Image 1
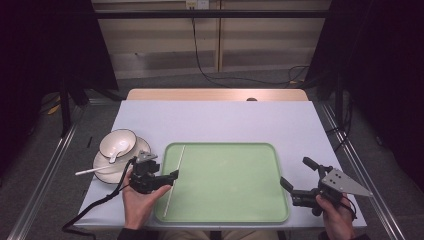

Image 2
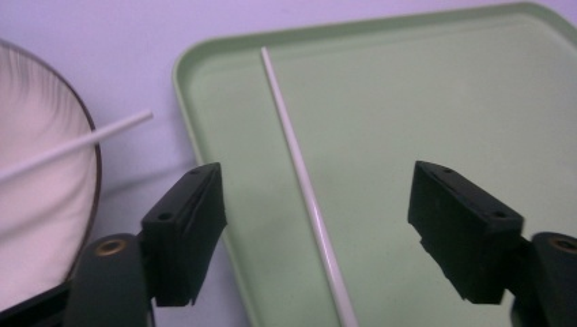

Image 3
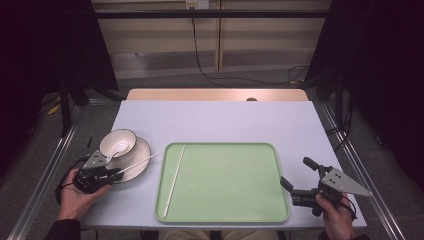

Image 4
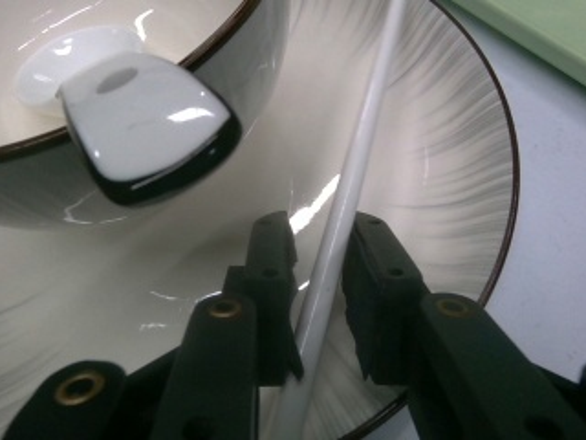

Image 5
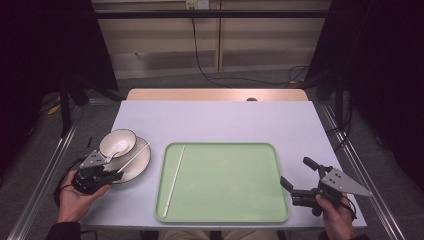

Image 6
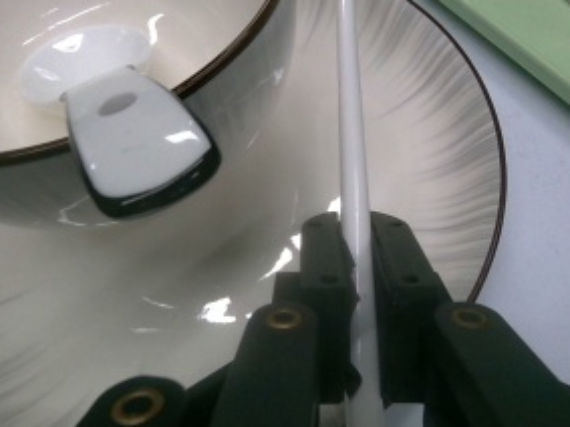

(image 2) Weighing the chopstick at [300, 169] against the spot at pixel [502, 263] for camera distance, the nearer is the spot at pixel [502, 263].
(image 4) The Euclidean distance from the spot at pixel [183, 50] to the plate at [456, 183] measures 11.2 cm.
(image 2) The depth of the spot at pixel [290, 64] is 20.2 cm.
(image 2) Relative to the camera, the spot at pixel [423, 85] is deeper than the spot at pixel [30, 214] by 9.8 cm.
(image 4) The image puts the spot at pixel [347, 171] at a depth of 10.8 cm.
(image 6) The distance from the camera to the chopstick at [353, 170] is 10.7 cm.
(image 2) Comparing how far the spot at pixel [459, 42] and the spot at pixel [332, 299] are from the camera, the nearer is the spot at pixel [332, 299].
